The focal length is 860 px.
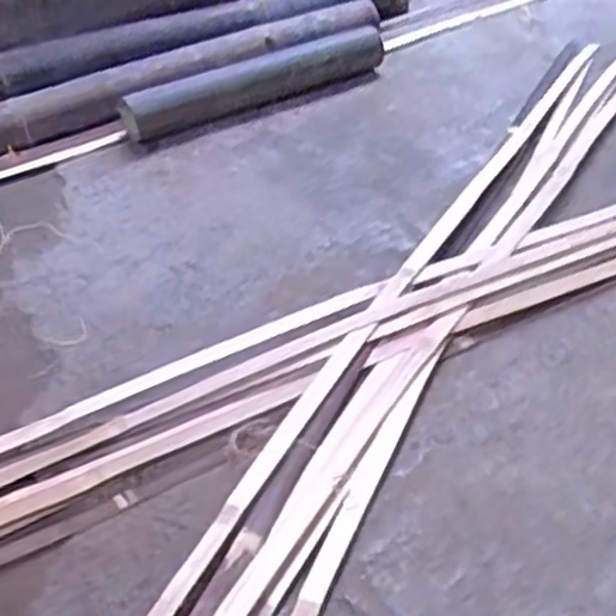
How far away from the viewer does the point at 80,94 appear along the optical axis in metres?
1.311

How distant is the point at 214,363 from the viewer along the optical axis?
0.875 metres

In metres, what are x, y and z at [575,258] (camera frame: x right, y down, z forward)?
(0.314, -0.058, 1.036)

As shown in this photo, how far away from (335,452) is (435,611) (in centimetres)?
17.1

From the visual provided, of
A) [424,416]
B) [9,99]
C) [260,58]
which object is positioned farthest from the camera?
[260,58]

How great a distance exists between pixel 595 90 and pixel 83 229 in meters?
0.820

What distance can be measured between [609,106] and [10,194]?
2.975 ft

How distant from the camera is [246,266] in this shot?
1.057m

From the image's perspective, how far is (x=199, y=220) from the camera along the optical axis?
112.7 centimetres

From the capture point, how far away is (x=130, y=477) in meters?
0.782

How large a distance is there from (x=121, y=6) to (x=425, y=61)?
545 mm

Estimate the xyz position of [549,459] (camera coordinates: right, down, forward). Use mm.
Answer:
(224, 141, 810)

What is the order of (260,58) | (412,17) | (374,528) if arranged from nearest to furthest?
(374,528)
(260,58)
(412,17)

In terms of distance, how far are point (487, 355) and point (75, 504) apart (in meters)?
0.447

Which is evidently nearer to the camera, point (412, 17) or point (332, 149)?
point (332, 149)

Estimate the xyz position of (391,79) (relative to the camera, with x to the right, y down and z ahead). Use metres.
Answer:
(0.138, -0.379, 1.457)

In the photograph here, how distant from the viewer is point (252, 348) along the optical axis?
88.9cm

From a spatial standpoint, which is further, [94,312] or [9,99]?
[9,99]

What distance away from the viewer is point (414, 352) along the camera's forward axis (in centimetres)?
90.1

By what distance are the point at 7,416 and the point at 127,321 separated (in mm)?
190

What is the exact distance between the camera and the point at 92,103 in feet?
4.331

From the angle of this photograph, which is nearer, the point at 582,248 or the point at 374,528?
the point at 374,528

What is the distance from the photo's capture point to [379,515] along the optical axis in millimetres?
753
